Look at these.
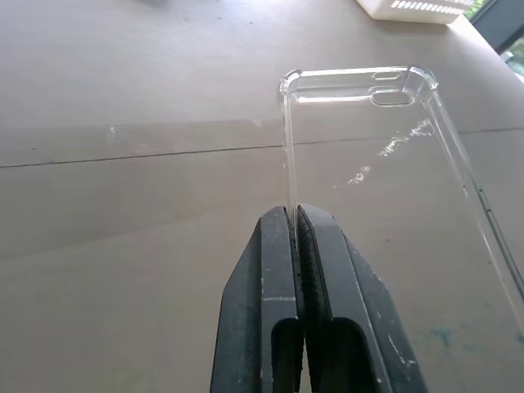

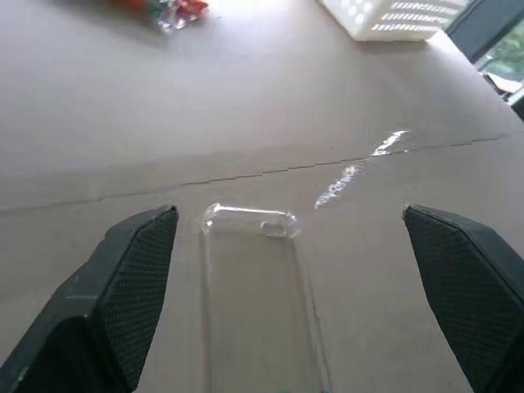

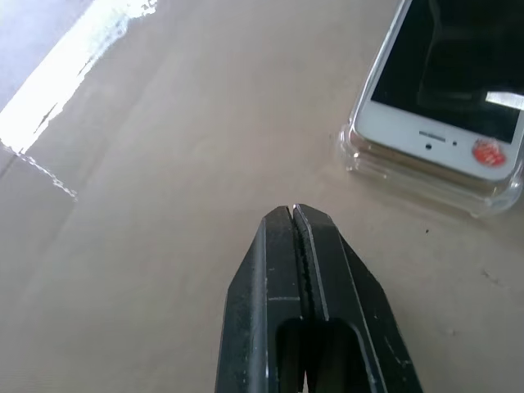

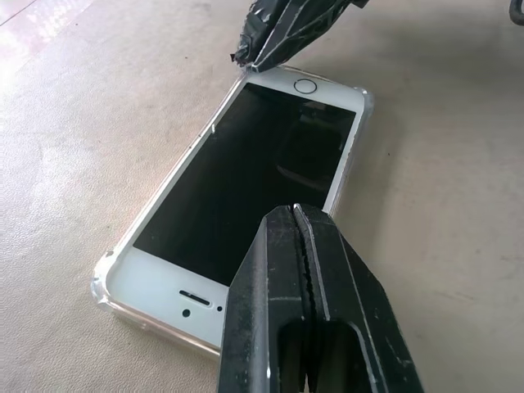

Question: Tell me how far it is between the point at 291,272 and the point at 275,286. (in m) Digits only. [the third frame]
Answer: 0.005

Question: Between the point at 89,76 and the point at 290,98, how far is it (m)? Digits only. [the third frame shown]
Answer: 0.100

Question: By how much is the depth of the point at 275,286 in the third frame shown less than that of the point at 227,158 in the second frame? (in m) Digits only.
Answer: 0.153

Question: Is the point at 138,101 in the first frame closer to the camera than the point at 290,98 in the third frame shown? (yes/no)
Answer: No

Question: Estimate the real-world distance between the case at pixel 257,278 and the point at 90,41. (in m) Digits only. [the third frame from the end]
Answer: 0.192

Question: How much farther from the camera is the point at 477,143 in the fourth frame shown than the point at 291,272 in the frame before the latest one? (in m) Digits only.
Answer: 0.088

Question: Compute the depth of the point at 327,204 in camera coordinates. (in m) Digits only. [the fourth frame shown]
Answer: 0.122

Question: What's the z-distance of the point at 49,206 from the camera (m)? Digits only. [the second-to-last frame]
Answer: 0.132

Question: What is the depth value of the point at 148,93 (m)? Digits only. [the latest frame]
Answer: 0.161

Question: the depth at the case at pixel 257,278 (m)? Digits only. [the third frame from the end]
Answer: 0.178

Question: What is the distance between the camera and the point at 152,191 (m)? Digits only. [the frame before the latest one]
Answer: 0.128

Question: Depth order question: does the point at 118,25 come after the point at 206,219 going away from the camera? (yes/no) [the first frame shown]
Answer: Yes

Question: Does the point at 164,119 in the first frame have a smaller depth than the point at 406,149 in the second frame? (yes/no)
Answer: Yes

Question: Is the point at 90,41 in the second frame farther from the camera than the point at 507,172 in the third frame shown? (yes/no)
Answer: Yes

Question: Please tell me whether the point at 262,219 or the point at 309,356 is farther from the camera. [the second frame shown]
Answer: point at 262,219

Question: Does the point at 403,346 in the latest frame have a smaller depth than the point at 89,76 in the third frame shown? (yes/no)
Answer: Yes

